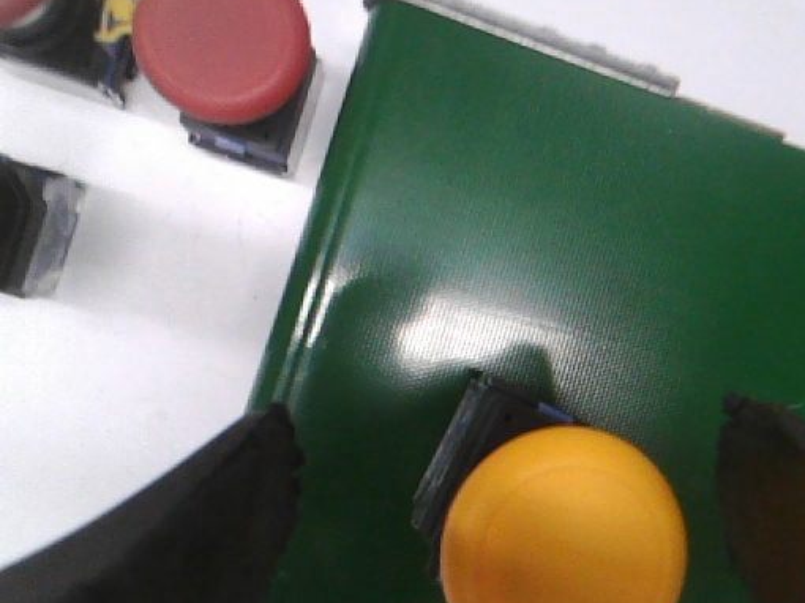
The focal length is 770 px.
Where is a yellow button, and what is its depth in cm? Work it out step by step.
Position in the image: (565, 535)
Edge pixels: (441, 554), (685, 554)
Size in the image = 685 - 441 = 244 px
Physical size ≈ 4.1 cm
Distance from the camera = focal length * physical size / size in the image = 770 * 4.1 / 244 = 12.9 cm
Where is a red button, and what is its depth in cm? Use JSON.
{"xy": [223, 41], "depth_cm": 17.5}
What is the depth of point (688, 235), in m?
0.200
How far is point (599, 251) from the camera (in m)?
0.196
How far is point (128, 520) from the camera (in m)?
0.081
